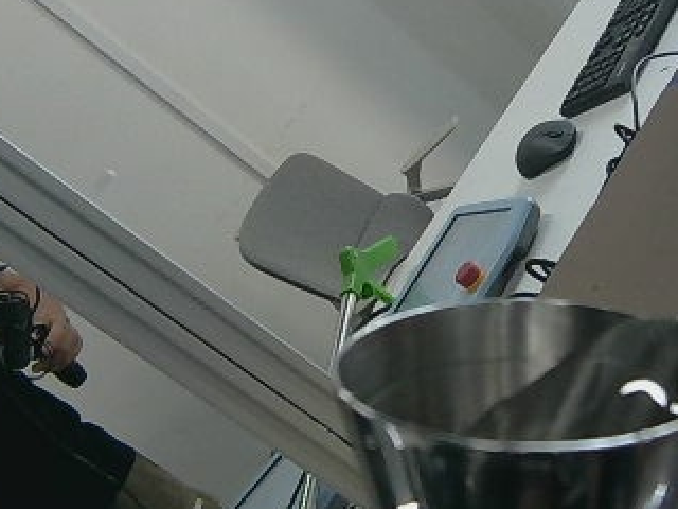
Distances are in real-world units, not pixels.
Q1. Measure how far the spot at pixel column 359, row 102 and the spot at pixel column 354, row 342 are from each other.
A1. 8.4 feet

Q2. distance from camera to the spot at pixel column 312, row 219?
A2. 7.1 feet

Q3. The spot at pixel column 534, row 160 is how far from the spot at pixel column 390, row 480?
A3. 3.5 feet

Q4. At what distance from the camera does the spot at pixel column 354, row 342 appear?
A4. 0.7 feet

